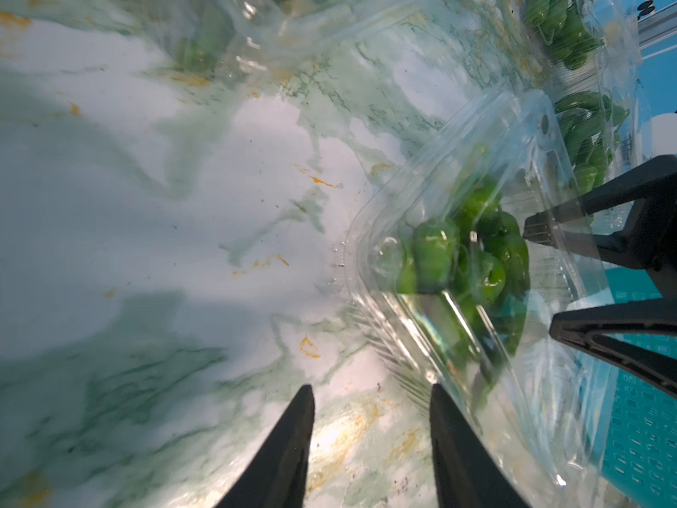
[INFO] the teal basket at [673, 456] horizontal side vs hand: right
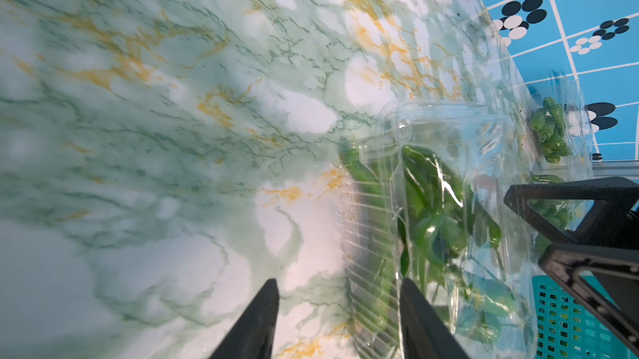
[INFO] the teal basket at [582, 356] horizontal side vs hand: right
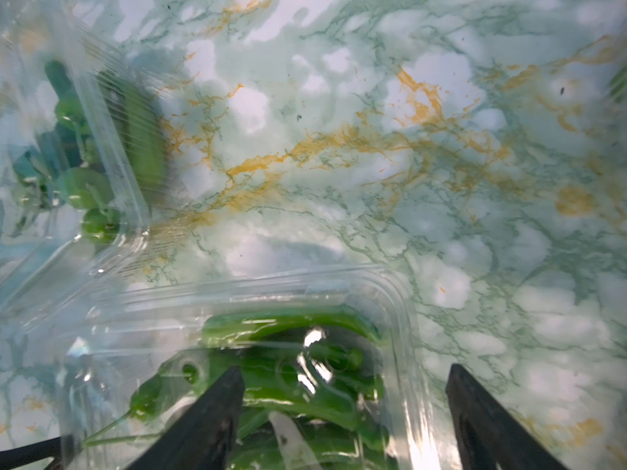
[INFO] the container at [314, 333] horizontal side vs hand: left
